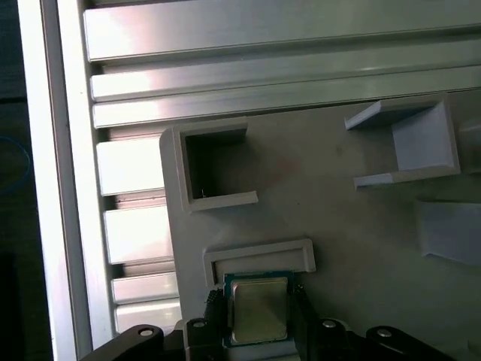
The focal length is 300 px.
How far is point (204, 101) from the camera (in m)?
0.172
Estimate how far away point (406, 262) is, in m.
0.168
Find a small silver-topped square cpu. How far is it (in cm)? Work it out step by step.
Pixel: (259, 300)
Endpoints: (259, 279), (259, 342)
Apparent span = 342 - 279 = 63 px
True span ≈ 3.1 cm
Depth = focal length · true span / apparent span = 300 · 3.1 / 63 = 14.8 cm
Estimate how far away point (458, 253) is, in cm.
14.5
